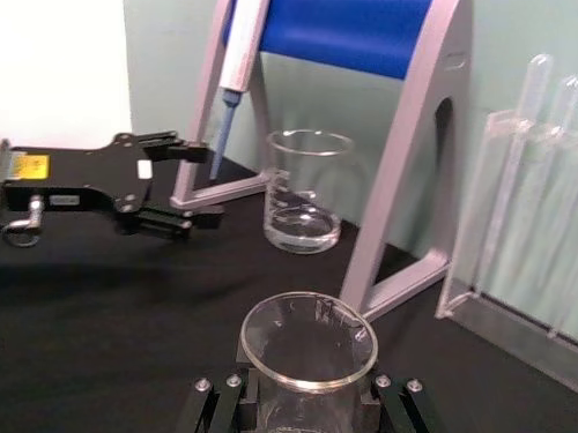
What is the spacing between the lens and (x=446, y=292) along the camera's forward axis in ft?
1.355

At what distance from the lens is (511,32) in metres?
0.385

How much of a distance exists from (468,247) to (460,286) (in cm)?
4.5

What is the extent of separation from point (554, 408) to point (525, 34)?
0.296m

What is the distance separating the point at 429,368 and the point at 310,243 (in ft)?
0.629

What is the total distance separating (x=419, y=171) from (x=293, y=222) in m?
0.147

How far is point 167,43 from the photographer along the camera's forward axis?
0.850 meters

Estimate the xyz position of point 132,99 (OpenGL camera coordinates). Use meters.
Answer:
(-0.363, 0.271, -1.041)

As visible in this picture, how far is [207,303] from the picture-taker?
411 mm

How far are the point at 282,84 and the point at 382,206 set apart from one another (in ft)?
1.076

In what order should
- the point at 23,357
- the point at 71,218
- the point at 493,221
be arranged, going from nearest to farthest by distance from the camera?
the point at 23,357 → the point at 493,221 → the point at 71,218

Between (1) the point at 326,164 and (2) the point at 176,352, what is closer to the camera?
(2) the point at 176,352

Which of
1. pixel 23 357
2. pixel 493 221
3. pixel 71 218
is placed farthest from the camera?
pixel 71 218

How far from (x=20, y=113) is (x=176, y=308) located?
0.747 m

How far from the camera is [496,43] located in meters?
0.397

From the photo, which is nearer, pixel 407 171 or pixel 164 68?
pixel 407 171

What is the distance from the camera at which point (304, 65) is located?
1.929 feet

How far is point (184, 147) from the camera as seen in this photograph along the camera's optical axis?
386mm

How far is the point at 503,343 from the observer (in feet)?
1.274

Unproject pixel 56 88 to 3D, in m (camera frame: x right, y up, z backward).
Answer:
(-0.491, 0.271, -0.940)

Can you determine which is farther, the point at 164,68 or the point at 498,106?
the point at 164,68

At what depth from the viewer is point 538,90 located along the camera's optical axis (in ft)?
1.076

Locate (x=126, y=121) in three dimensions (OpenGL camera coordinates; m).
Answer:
(-0.386, 0.225, -1.067)
